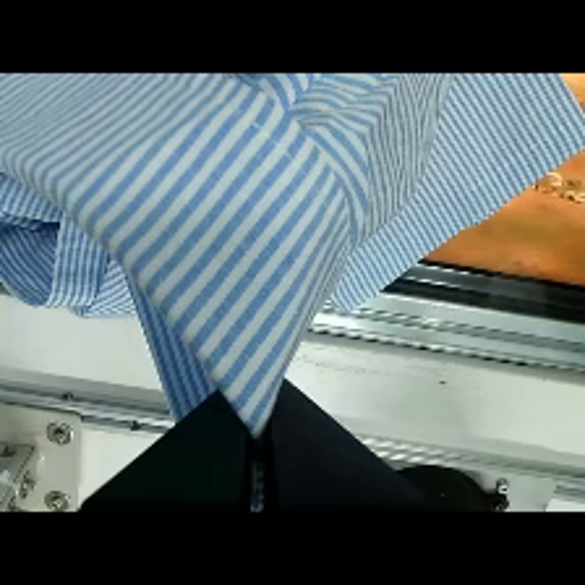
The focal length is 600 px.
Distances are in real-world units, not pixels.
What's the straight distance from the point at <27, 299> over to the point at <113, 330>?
About 67 millimetres, straight-line.

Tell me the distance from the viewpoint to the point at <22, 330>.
Its depth is about 446 millimetres.

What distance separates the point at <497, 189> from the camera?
The camera is 366 millimetres from the point at <497, 189>.

